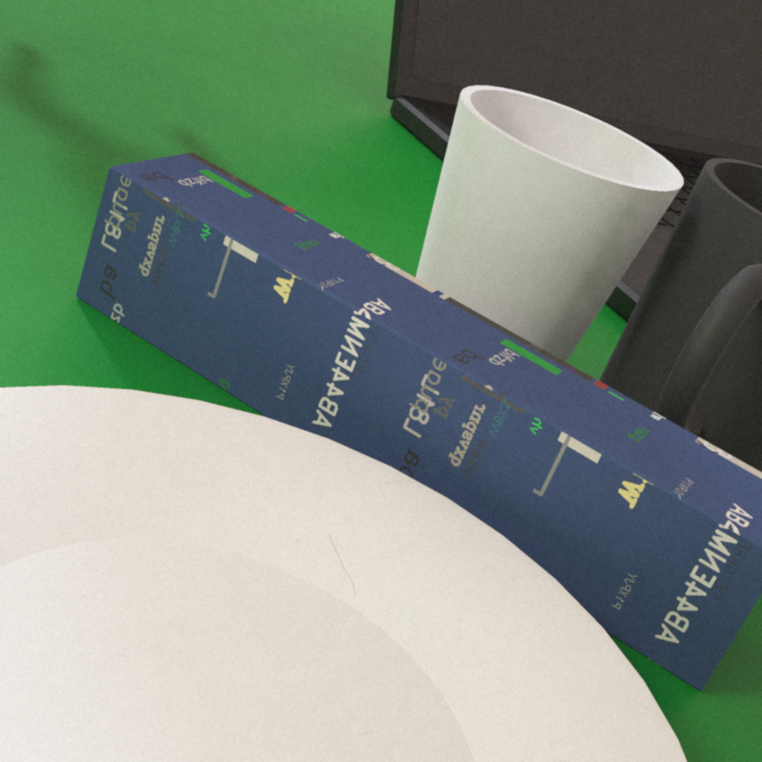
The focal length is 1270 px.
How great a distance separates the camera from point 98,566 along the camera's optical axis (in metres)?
0.263

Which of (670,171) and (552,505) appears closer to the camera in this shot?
(552,505)

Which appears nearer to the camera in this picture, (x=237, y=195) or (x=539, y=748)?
(x=539, y=748)

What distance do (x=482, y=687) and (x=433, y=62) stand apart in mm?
452

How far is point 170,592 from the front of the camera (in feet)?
0.867

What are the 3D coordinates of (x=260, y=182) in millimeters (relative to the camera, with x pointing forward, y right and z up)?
(503, -48, 79)

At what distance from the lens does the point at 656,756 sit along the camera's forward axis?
0.834 ft

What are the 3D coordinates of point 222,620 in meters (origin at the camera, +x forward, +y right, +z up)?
(0.262, -0.033, -0.050)

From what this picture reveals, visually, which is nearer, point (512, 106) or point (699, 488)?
point (699, 488)

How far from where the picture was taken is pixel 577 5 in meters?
0.706

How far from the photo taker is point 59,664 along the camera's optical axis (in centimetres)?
23.6

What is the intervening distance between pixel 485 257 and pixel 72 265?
0.412ft

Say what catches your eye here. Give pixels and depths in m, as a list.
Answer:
- cup [539, 213]: 0.361 m
- mug [678, 304]: 0.388 m

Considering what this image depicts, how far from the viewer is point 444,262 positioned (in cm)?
38.6

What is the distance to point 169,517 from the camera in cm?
28.2

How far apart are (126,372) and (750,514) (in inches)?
6.52

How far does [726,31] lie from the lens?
775 mm

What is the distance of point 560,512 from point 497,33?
0.427m
